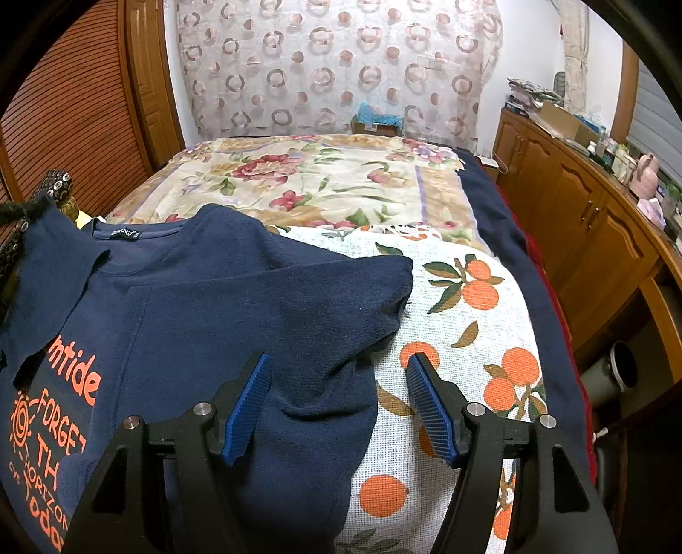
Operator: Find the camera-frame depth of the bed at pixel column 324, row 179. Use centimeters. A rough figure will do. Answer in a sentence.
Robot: The camera's distance to the bed at pixel column 324, row 179 comes out to 75 cm.
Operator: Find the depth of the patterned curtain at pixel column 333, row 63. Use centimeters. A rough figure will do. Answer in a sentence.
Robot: The camera's distance to the patterned curtain at pixel column 333, row 63 comes out to 118 cm.
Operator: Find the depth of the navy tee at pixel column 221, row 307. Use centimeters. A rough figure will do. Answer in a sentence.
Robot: The camera's distance to the navy tee at pixel column 221, row 307 comes out to 13 cm.
